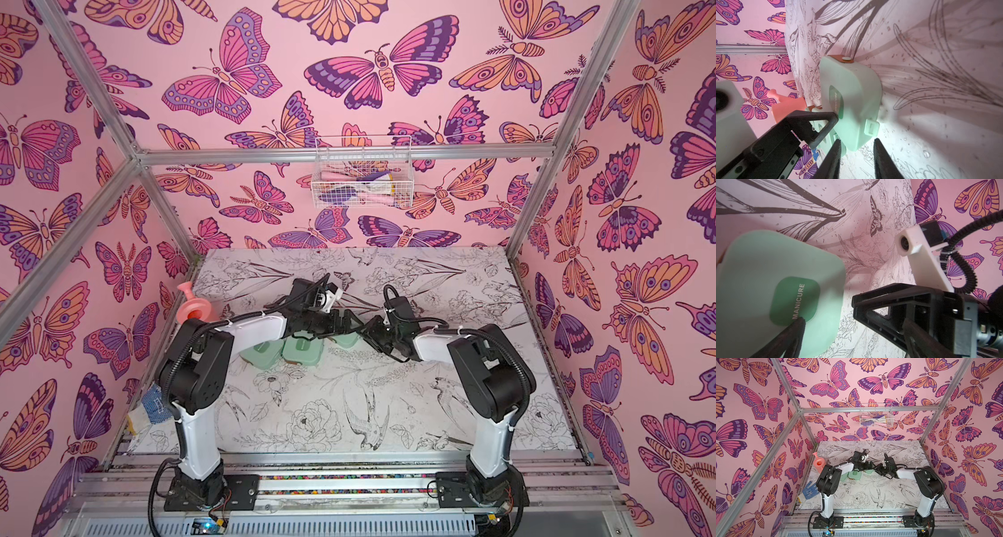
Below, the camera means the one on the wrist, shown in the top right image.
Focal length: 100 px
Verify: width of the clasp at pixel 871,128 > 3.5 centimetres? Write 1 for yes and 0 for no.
0
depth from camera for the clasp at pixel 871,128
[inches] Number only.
4.2
